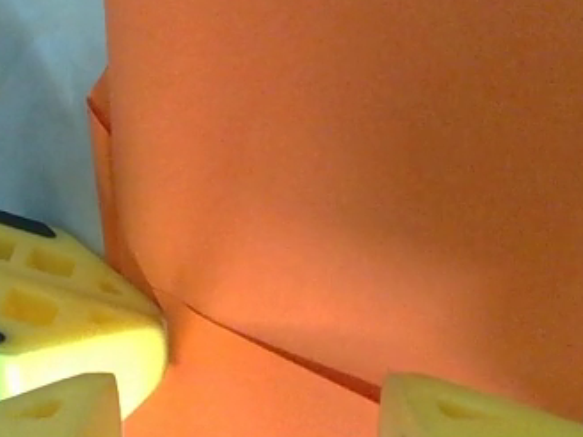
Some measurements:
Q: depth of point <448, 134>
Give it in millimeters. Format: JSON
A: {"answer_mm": 99}
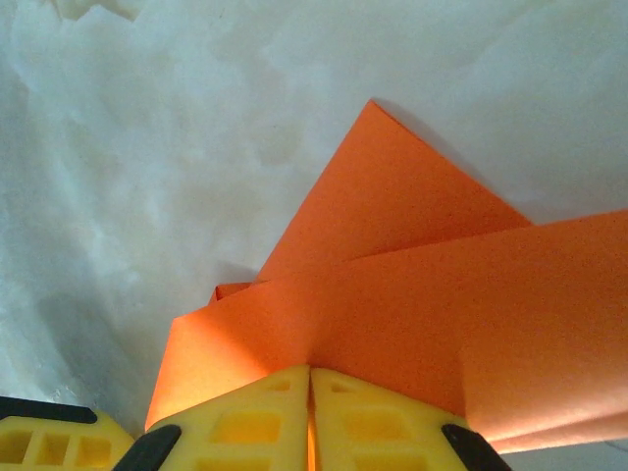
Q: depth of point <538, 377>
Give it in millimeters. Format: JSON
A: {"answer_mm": 61}
